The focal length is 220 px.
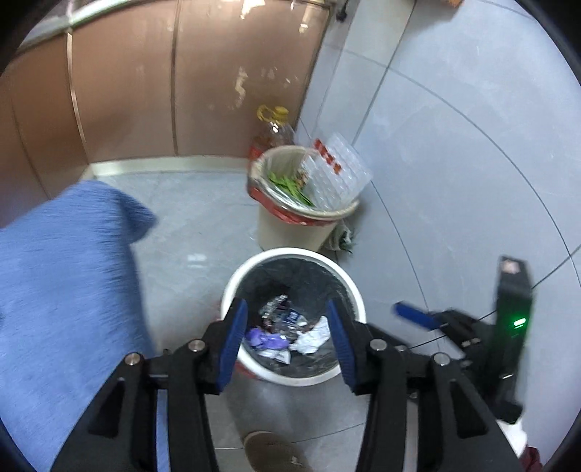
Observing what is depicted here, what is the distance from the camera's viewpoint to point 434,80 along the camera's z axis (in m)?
0.292

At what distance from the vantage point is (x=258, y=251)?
71.9cm

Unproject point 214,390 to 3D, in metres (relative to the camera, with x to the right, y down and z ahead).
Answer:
(-0.025, 0.050, 0.062)

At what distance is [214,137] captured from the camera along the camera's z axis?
28.91 inches

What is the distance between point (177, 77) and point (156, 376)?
0.795 m

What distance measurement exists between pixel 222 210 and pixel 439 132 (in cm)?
71.1

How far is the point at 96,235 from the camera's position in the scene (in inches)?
5.20

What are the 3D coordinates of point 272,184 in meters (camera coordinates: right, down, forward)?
(-0.036, -0.135, 0.495)

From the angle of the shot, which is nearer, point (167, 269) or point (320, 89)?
point (320, 89)

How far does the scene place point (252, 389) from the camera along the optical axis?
0.475 metres

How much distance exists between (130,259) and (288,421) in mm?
540

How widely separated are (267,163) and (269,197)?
0.134 m

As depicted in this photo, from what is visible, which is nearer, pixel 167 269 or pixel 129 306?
pixel 129 306

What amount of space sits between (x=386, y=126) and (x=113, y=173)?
42.01 inches

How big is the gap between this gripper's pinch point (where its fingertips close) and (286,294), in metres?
0.390

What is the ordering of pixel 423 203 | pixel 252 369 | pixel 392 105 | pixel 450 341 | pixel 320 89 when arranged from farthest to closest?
pixel 320 89 > pixel 392 105 > pixel 423 203 > pixel 252 369 > pixel 450 341

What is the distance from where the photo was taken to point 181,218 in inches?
28.28

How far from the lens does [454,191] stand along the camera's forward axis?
0.311m

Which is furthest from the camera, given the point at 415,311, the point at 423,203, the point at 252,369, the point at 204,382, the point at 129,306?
the point at 423,203

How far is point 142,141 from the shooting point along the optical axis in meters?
0.663

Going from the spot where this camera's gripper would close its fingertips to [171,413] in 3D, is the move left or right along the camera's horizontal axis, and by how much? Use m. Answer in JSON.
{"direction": "left", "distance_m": 0.032}

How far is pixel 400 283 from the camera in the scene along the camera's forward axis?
1.501 ft

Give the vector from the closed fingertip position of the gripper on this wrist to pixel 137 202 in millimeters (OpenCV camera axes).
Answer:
(-168, -82, 76)

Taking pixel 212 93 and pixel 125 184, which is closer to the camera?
pixel 212 93

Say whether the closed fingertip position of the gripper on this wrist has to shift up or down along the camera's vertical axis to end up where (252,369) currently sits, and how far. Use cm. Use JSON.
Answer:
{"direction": "down", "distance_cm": 14.8}

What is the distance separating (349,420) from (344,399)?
70 millimetres

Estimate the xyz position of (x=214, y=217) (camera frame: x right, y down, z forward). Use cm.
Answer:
(-25.9, -9.5, 75.4)
